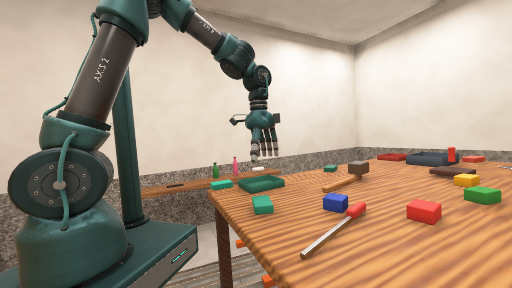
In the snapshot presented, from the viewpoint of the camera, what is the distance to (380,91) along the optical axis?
3110mm

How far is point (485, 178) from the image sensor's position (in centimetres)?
78.8

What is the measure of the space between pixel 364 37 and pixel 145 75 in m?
3.452

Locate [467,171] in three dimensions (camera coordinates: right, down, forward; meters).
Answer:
(0.903, 0.117, 0.790)

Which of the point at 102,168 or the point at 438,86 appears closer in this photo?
the point at 102,168

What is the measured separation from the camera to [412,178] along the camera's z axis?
0.858 m

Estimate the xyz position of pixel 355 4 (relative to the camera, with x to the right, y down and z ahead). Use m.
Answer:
(1.247, -1.749, 2.321)

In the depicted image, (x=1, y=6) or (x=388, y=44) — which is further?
(x=388, y=44)

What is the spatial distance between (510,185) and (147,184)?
2.506 m

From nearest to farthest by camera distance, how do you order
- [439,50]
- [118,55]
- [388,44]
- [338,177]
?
[118,55]
[338,177]
[439,50]
[388,44]

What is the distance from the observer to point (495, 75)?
2.038m

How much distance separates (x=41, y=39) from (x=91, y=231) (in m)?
2.313

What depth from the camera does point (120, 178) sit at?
0.537 metres

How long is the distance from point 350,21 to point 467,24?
1.287m

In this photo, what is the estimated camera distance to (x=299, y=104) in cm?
290.9

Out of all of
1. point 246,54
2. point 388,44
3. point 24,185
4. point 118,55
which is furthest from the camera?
point 388,44

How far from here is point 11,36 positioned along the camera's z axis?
5.075 feet

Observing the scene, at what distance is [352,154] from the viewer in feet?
11.433

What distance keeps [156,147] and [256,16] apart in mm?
2072

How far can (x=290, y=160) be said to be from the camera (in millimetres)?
2845

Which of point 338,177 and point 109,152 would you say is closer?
point 338,177

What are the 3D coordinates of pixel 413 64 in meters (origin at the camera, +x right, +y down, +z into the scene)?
(2.281, -1.151, 2.681)

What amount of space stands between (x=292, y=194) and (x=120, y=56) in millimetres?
680
